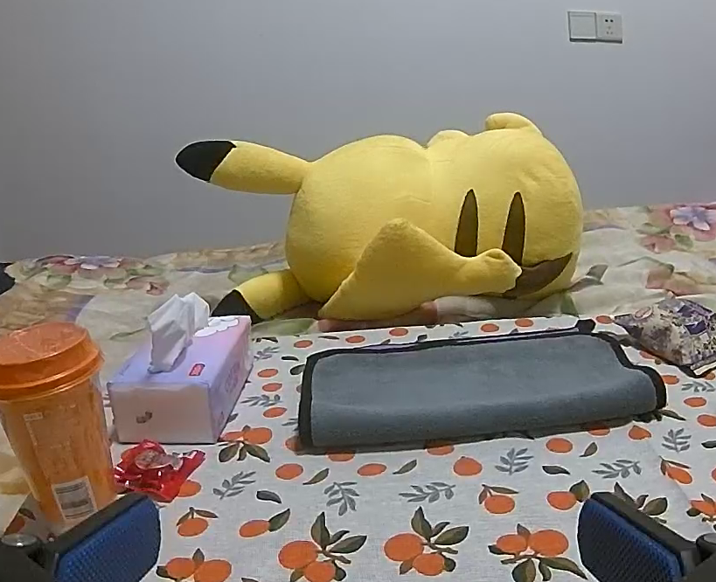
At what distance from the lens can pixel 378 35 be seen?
1728mm

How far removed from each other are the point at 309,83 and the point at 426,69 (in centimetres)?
32.7

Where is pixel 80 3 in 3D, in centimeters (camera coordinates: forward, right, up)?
(164.9, -80.6, 85.5)

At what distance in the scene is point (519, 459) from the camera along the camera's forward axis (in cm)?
45.6

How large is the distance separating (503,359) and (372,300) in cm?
19.6

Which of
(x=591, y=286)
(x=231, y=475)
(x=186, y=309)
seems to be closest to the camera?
(x=231, y=475)

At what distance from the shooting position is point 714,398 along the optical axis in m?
0.508

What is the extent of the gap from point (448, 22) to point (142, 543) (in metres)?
1.817

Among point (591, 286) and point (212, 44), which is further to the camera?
point (212, 44)

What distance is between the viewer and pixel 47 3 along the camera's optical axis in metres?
1.641

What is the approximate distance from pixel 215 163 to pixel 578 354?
1.579 feet

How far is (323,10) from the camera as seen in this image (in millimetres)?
1703

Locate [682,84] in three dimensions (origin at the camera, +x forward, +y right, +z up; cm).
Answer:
(177.2, 99.6, 66.1)

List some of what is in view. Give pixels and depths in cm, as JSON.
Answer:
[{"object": "yellow plush", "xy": [419, 225], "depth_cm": 77.5}, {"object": "orange-print cloth", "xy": [367, 565], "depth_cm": 35.7}, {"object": "tissue box", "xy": [184, 385], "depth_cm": 49.3}, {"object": "red wrapper", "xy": [158, 468], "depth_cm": 45.0}, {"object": "grey towel", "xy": [476, 388], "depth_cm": 53.8}, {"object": "orange cup", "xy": [47, 420], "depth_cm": 35.5}]

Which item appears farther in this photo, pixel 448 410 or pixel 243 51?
pixel 243 51

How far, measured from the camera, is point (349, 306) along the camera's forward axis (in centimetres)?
76.2

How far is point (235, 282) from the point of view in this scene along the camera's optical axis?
986mm

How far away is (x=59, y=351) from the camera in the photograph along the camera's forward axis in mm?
361
